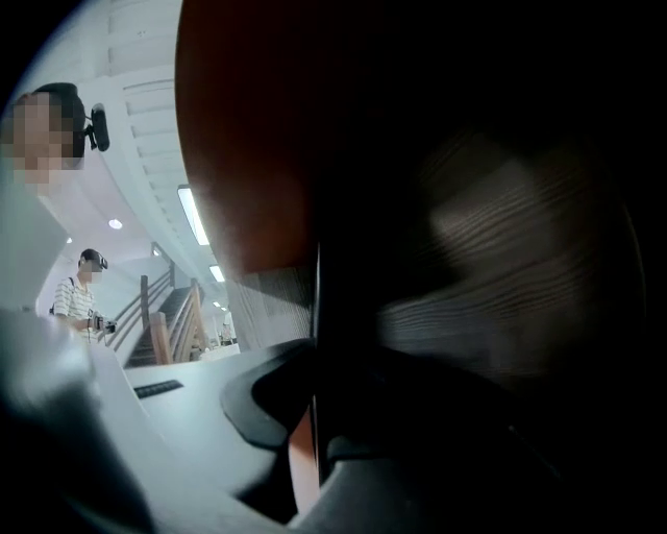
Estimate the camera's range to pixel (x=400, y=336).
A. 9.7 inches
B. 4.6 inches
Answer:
B.
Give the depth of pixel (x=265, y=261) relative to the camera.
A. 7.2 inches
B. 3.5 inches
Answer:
A.
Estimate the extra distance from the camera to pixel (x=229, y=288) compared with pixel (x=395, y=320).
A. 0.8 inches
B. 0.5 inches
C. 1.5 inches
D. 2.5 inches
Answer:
D.
